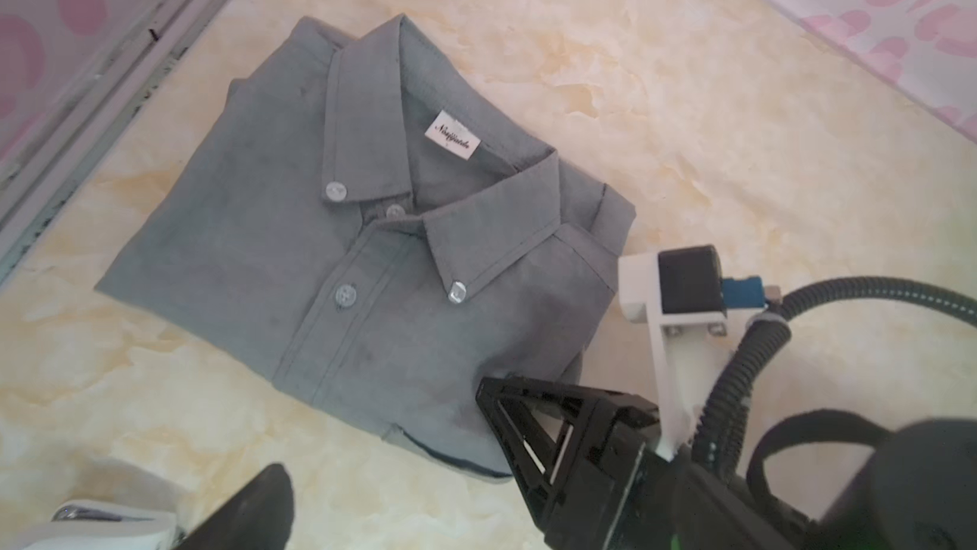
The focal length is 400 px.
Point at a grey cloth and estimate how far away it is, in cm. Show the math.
Pixel: (313, 283)
Edge pixels: (213, 127), (577, 371)
Apparent span = √((577 - 213)² + (371 - 127)²) = 438 px
True span ≈ 27.2 cm
Depth = focal length · true span / apparent span = 400 · 27.2 / 438 = 24.8 cm
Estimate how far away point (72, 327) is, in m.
0.229
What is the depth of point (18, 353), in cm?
22.0
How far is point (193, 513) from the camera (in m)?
0.223
